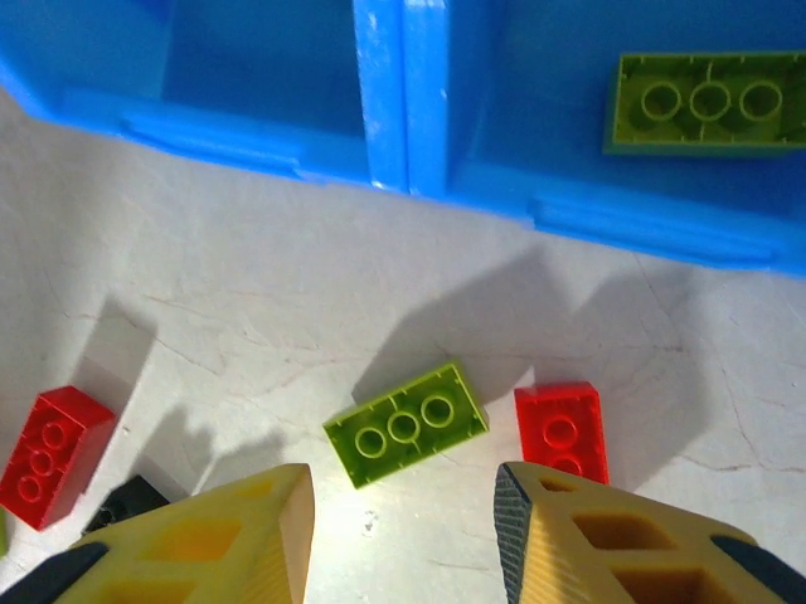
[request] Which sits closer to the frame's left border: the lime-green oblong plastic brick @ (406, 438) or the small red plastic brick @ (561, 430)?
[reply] the lime-green oblong plastic brick
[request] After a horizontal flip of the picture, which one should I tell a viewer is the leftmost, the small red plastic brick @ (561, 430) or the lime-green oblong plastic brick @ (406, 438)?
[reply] the small red plastic brick
